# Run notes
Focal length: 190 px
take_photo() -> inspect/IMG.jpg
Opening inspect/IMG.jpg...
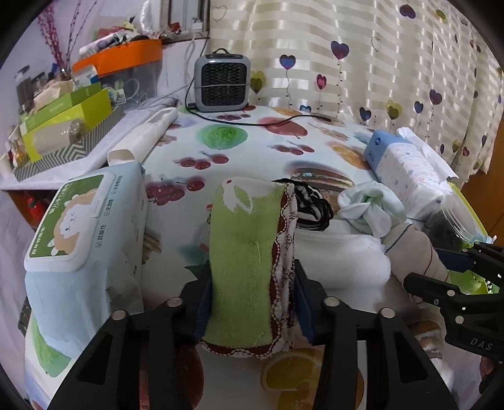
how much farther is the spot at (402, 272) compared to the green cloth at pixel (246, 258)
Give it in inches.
1.0

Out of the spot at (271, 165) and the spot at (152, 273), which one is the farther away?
spot at (271, 165)

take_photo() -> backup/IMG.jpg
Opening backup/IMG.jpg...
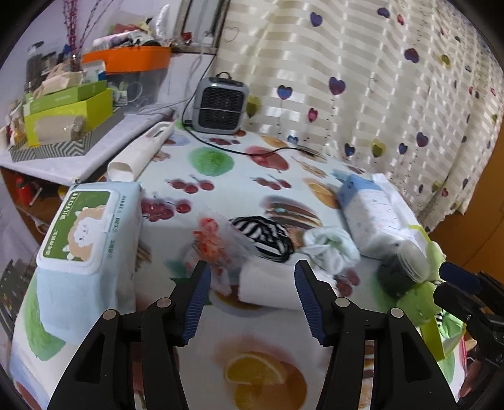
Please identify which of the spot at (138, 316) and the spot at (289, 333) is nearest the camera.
spot at (138, 316)

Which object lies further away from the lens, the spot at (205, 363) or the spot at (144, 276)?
spot at (144, 276)

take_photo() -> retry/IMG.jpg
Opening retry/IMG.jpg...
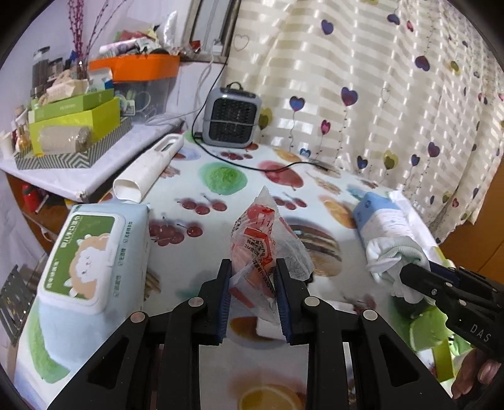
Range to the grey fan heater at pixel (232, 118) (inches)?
14.8

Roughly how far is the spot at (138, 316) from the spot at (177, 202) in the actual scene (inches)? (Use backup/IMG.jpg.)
7.6

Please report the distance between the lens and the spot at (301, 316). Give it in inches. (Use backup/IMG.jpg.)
6.9

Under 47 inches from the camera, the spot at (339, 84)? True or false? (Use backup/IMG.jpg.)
True.

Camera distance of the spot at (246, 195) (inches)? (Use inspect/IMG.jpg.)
4.7

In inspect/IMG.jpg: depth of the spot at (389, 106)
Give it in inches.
19.3

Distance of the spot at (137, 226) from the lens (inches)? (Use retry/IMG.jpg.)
5.8

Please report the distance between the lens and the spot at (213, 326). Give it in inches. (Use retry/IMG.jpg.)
2.7

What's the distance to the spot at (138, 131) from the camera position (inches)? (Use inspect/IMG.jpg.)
9.2

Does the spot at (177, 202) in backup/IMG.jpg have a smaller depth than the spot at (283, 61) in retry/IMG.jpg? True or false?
True.

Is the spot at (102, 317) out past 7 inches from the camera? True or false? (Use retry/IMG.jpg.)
False.

